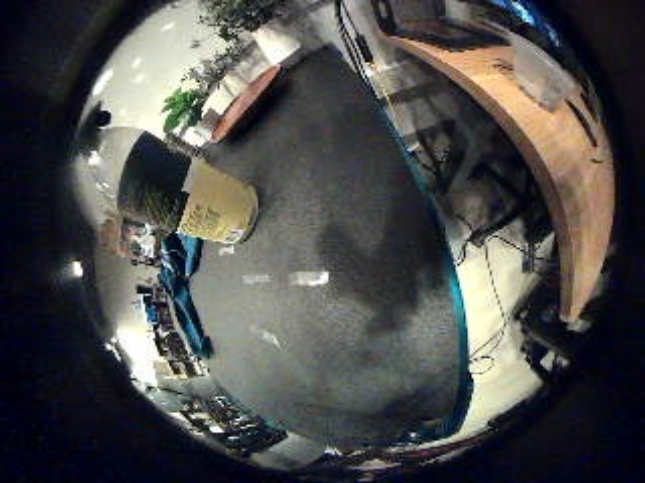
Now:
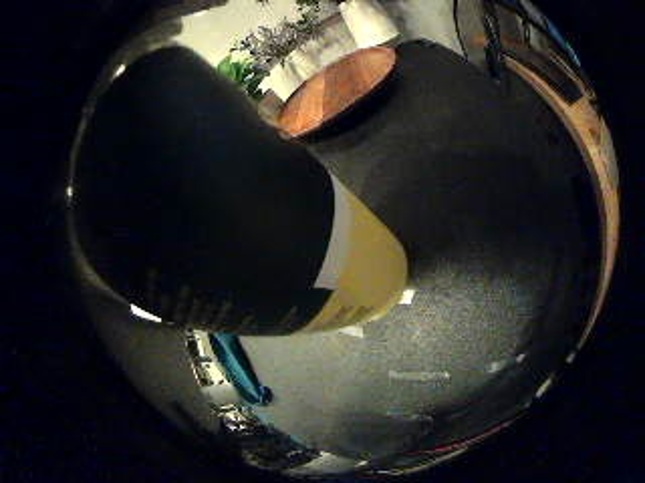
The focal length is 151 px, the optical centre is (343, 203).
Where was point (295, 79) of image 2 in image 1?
[229, 97]
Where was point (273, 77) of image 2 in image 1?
[212, 98]
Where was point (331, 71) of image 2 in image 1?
[250, 88]
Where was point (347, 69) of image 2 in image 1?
[256, 86]
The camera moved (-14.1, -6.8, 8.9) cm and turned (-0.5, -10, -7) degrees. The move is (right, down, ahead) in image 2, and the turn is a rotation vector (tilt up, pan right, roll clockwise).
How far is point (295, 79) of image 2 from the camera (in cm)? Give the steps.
Match in image 1: (229, 97)
Lens distortion: too large to triangulate
Depth by eye ≈ 33.0 cm
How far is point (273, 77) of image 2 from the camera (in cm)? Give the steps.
Match in image 1: (212, 98)
Lens distortion: too large to triangulate
Depth by eye ≈ 33.8 cm
